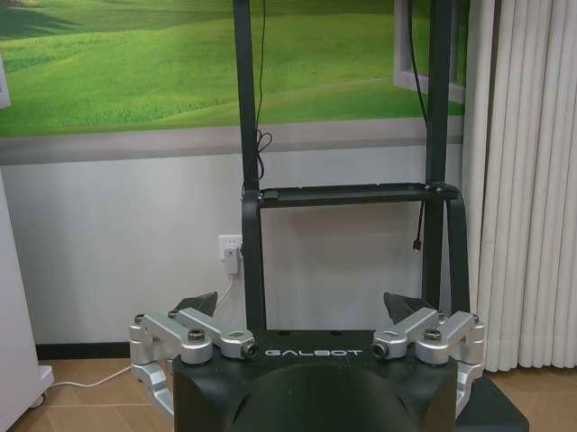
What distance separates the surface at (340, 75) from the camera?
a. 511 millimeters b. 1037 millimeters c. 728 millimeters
b
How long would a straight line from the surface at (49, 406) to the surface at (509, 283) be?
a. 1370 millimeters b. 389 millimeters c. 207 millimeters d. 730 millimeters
a
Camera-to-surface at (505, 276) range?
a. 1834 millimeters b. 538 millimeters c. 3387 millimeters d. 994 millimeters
d
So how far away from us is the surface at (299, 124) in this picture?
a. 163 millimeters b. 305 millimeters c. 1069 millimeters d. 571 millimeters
c
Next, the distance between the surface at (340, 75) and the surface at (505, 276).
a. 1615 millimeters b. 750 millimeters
b
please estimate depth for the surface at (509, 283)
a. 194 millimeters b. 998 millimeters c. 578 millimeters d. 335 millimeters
b
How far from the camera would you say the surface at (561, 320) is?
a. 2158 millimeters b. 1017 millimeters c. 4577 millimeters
b
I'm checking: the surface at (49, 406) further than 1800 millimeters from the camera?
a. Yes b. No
b
